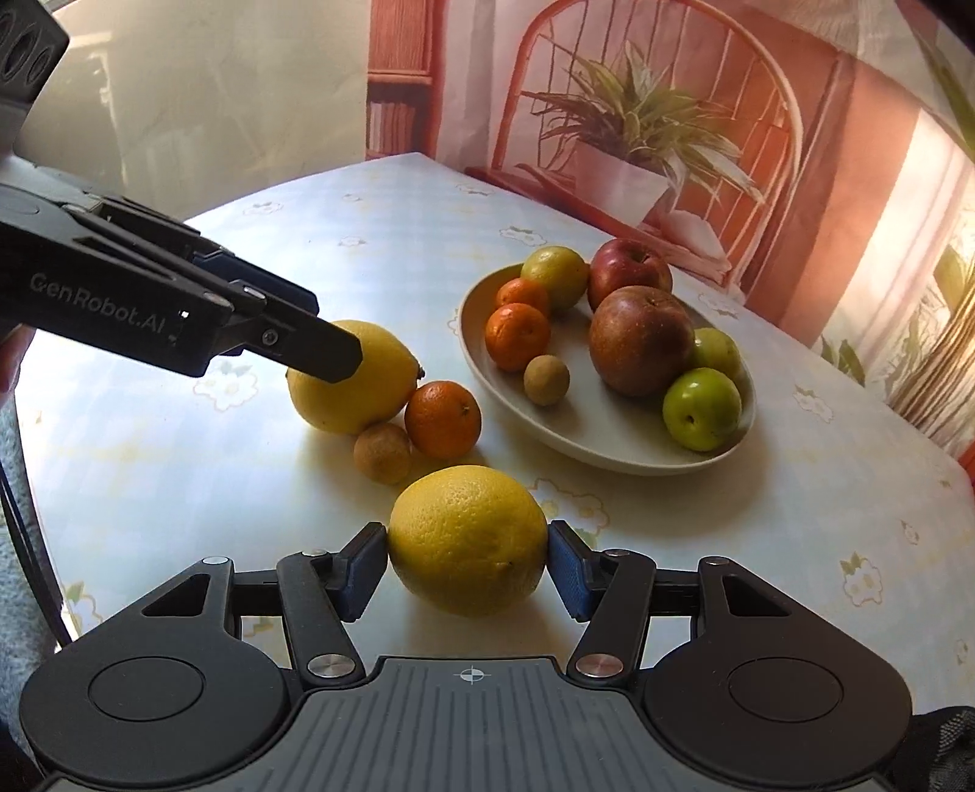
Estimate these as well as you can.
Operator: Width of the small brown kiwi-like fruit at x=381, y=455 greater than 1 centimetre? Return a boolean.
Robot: true
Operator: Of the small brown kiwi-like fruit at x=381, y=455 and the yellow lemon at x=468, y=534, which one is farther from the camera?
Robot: the small brown kiwi-like fruit
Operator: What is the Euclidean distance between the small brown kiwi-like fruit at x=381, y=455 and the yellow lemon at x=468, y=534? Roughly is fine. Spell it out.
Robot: nine centimetres
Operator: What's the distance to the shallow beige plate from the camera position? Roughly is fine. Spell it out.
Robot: twenty-four centimetres
